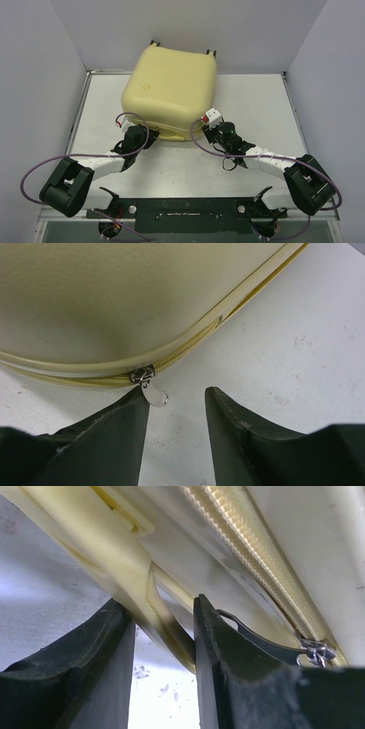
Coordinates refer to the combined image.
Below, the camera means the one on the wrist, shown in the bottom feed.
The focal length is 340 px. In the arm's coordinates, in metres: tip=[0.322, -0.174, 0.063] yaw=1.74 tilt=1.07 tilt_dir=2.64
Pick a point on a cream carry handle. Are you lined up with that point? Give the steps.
Cream carry handle: at (78, 518)
Going straight down, the gripper lands at: (90, 582)
Gap right in the image: about -0.053 m
Gap up in the image: about 0.035 m
Image right, in the arm's axes = (cos(yaw), sin(yaw)) = (cos(1.74), sin(1.74)) = (-0.168, 0.986)
Image up, in the arm's axes = (-sin(yaw), cos(yaw)) = (-0.986, -0.168)
Move = gap right * image right + gap up * image up = -0.053 * (-0.168, 0.986) + 0.035 * (-0.986, -0.168) = (-0.026, -0.058) m
Goal = tip + move = (0.322, -0.174) + (-0.026, -0.058) = (0.296, -0.232) m
Distance to move = sqrt((-0.026)^2 + (-0.058)^2) = 0.064 m
Lined up (within 0.02 m)? 0.064 >= 0.02, so no
